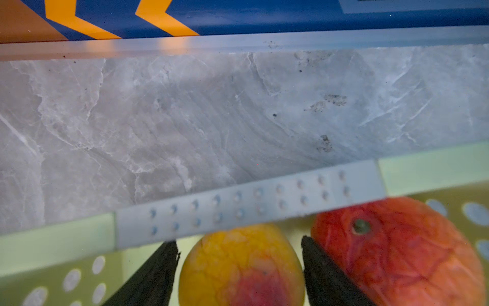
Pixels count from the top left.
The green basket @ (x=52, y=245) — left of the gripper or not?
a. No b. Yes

b

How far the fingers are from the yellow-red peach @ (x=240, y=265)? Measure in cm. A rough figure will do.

2 cm

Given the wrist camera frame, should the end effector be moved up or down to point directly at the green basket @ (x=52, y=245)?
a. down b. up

b

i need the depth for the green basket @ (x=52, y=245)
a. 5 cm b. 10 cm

a

